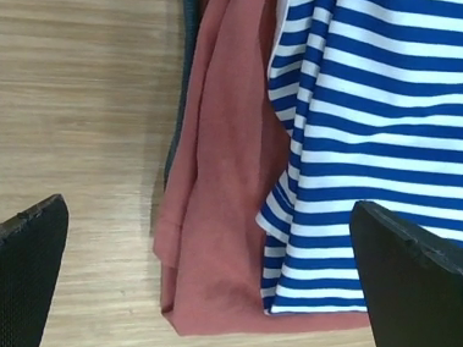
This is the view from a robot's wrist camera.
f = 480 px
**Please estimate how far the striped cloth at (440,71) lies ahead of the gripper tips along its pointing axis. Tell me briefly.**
5 centimetres ahead.

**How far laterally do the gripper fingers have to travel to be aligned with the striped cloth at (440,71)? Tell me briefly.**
Close to 8 centimetres right.

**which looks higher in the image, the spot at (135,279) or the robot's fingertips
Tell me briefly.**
The robot's fingertips are higher in the image.

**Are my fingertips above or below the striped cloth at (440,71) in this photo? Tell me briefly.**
The fingertips appear below the striped cloth at (440,71) in the photo.

